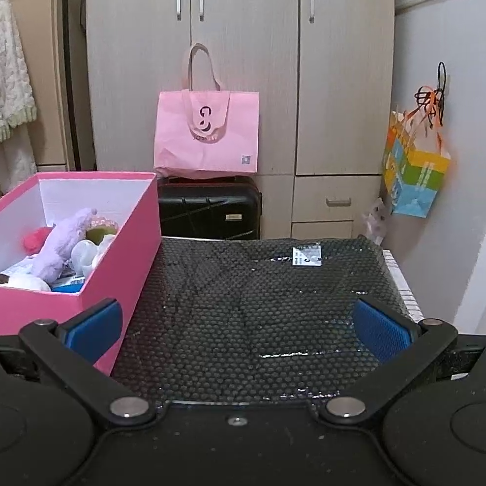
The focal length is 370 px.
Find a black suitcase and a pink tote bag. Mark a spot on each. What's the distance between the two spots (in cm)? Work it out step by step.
Black suitcase: at (224, 207), depth ≈ 107.1 cm
Pink tote bag: at (205, 131), depth ≈ 108.5 cm
Gap in the image plane ≈ 23.6 cm
Depth gap = 108.5 − 107.1 = 1.4 cm
Straight-line distance = √(gap in the image plane² + depth gap²) = √(23.6² + 1.4²) = 23.6 cm
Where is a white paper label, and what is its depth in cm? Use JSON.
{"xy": [306, 256], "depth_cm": 50.5}
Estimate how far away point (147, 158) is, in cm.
122.5
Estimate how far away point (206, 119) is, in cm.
108.5
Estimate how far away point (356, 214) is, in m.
1.37
